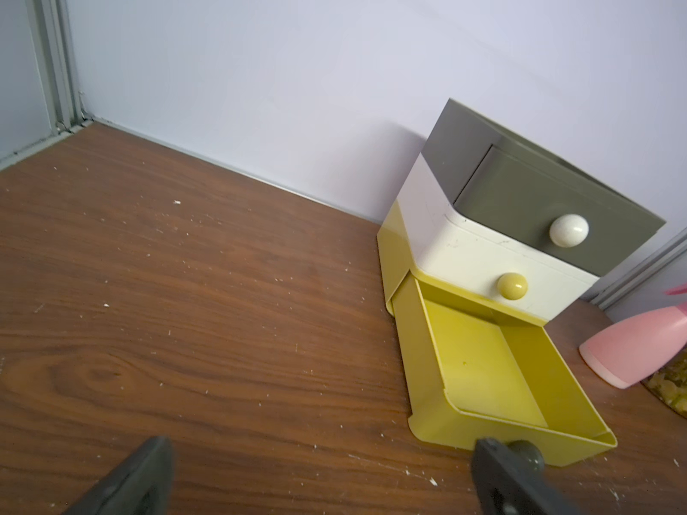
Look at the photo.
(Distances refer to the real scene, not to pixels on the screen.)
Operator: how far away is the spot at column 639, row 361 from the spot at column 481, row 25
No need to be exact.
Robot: Roughly 21 inches.
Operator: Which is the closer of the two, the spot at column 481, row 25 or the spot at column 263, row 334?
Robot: The spot at column 263, row 334.
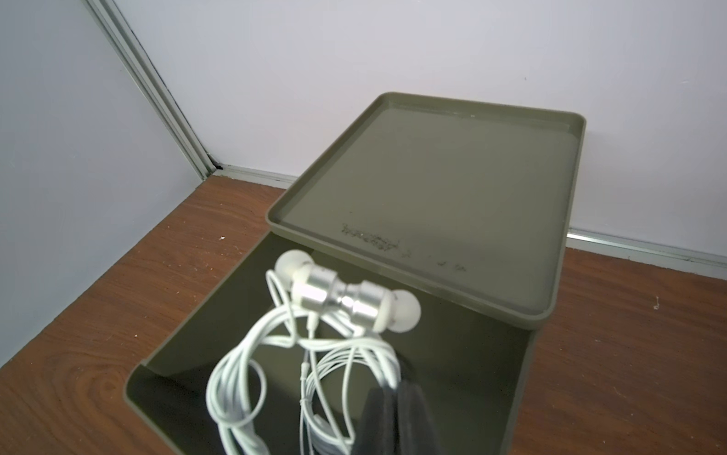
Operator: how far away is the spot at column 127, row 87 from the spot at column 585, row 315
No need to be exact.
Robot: Roughly 31 inches.
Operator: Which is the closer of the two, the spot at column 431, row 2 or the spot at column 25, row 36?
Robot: The spot at column 431, row 2.
